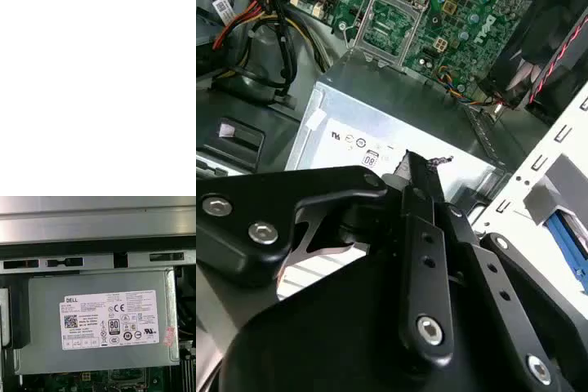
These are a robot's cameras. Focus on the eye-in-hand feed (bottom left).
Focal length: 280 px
Judging by the image, how wide do you think the large white sticker @ [110, 318] is? [meters] Answer: 0.042 m
Depth to the large white sticker @ [110, 318], please. [meters] Answer: 0.222 m
Let me know the length of the large white sticker @ [110, 318]. [meters] Answer: 0.078 m
